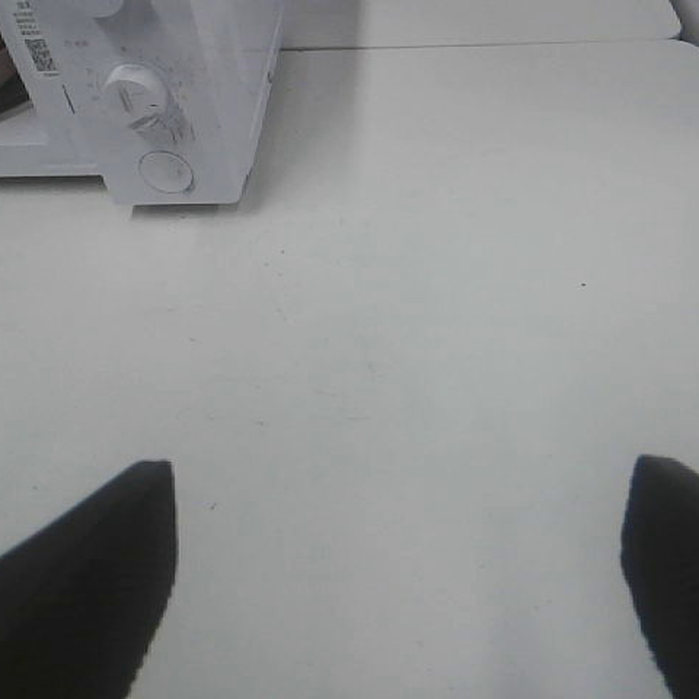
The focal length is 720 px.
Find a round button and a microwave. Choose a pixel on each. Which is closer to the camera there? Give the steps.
Round button: at (165, 171), depth ≈ 50.3 cm
Microwave: at (136, 93), depth ≈ 44.0 cm
Depths: 44.0 < 50.3
Closer to the camera: microwave
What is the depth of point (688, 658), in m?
0.100
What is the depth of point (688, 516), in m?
0.099
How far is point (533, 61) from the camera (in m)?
0.670
